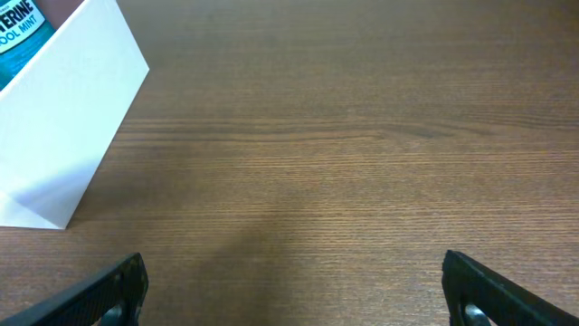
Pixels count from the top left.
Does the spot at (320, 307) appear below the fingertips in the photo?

yes

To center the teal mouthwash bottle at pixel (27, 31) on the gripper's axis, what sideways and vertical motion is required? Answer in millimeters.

left by 208 mm / up by 69 mm

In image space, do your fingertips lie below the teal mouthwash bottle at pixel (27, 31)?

yes

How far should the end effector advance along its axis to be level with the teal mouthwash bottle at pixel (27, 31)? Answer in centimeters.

18.1 cm

